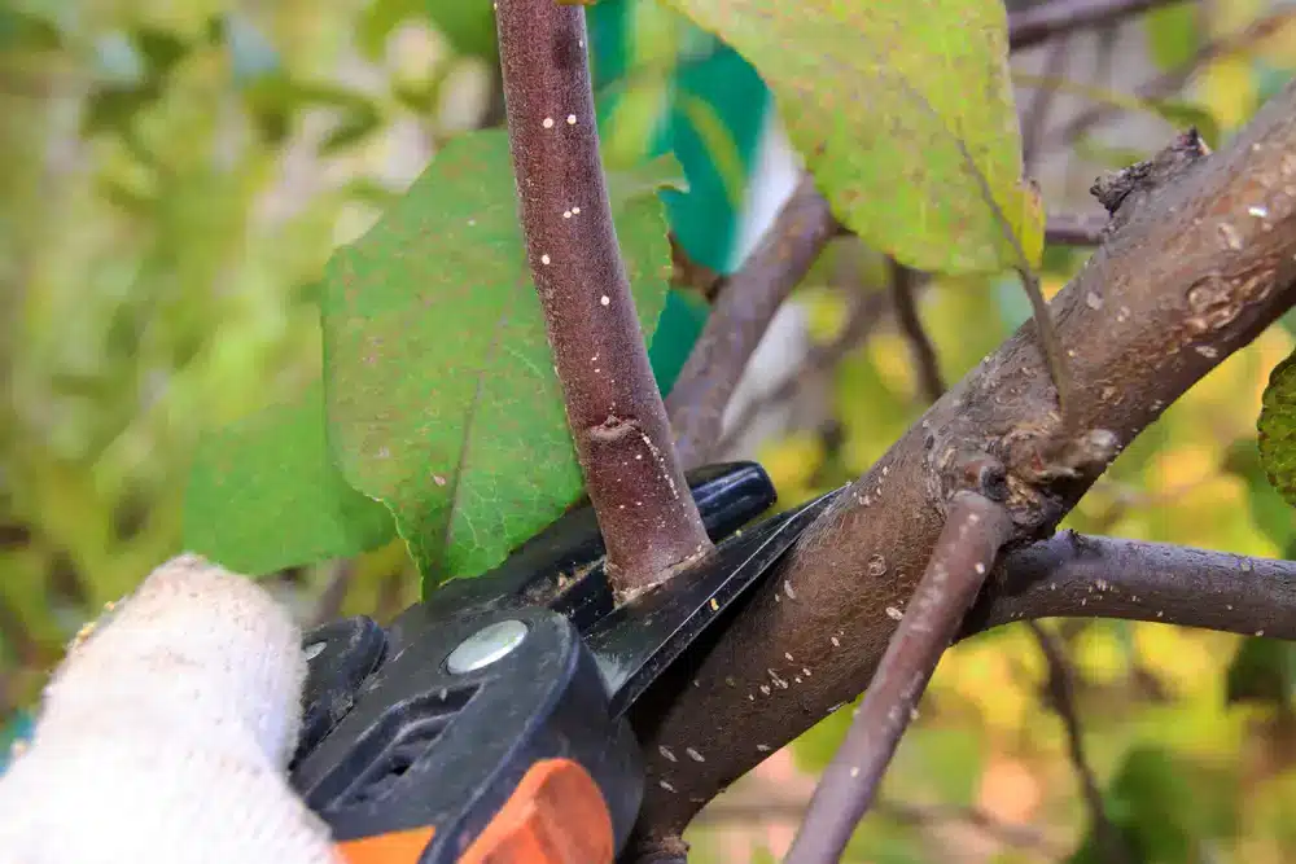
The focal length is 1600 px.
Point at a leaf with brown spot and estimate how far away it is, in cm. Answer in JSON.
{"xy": [459, 359], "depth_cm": 21.9}
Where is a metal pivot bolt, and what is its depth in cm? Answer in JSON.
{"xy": [486, 647], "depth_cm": 19.5}
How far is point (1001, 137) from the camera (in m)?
0.17
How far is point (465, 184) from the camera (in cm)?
23.0
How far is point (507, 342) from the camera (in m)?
0.22
